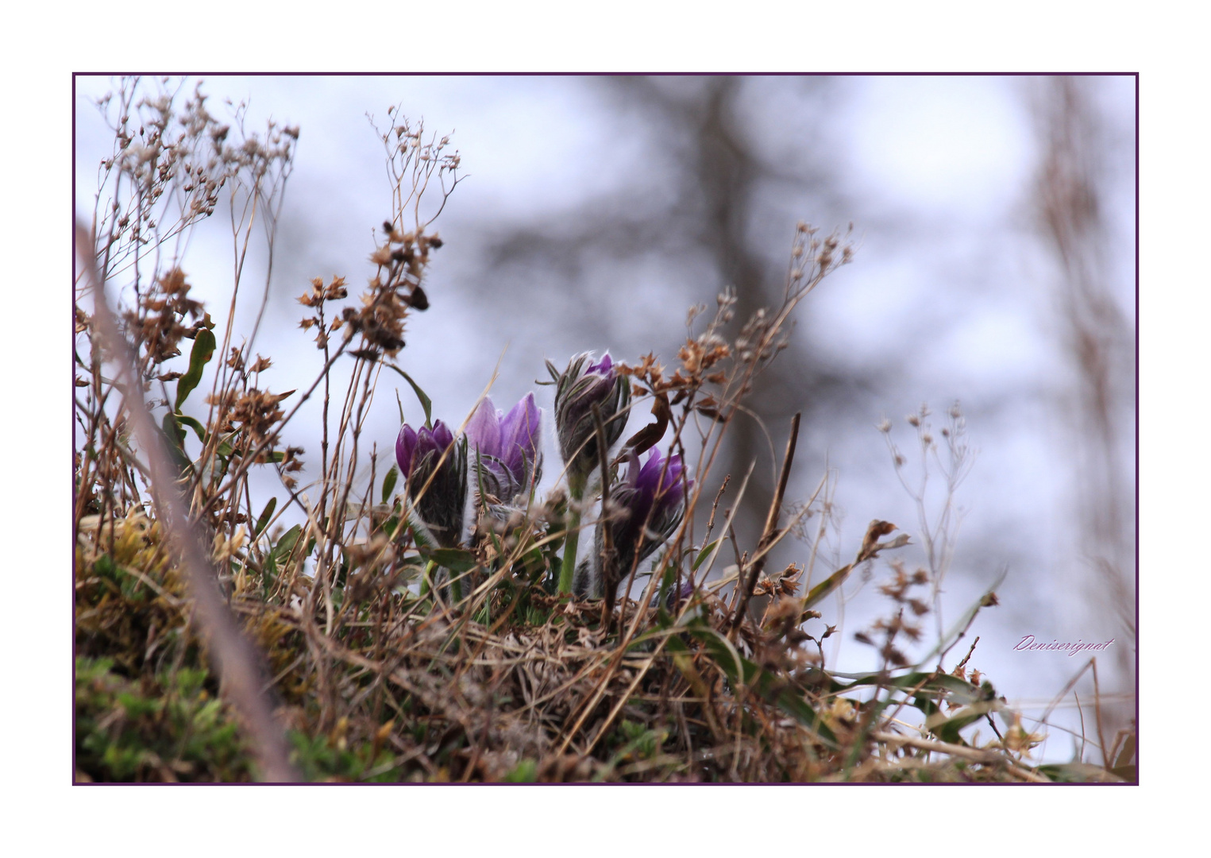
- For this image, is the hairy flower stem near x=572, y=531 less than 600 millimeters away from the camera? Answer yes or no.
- Yes
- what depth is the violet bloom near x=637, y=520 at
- That's 28.9 centimeters.
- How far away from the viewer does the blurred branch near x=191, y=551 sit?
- About 22.9 centimeters from the camera.
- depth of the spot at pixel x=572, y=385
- I'd say 29.7 centimeters.
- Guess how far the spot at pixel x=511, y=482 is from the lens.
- I'd estimate 31.5 centimeters.
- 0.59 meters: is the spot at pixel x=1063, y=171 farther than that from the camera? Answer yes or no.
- No
